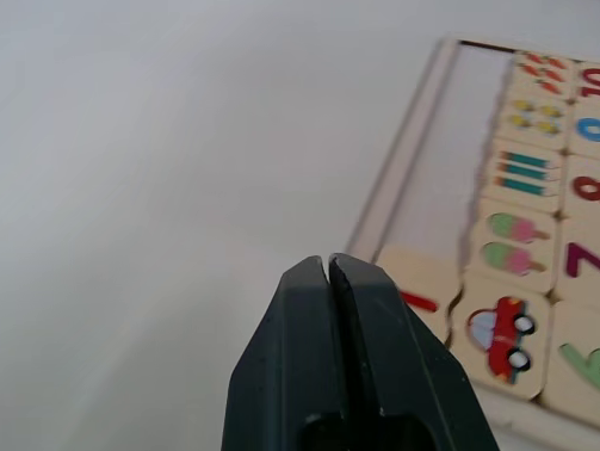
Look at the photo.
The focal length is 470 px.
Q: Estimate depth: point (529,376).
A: 0.136 m.
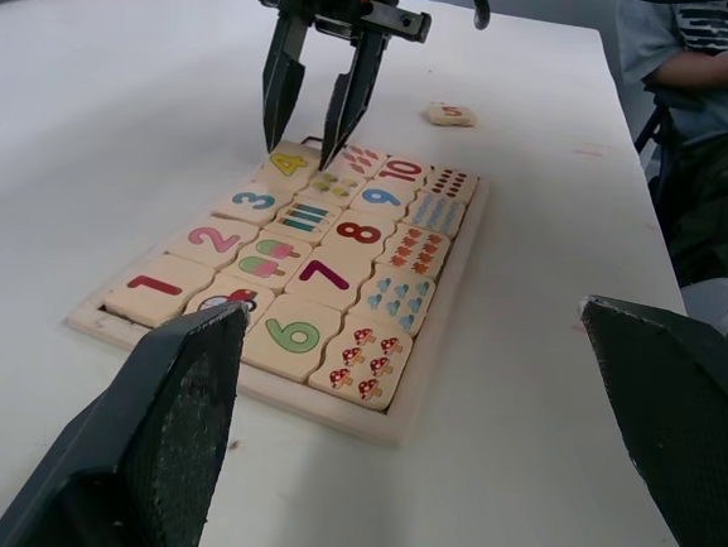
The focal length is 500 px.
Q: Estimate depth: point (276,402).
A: 0.161 m.
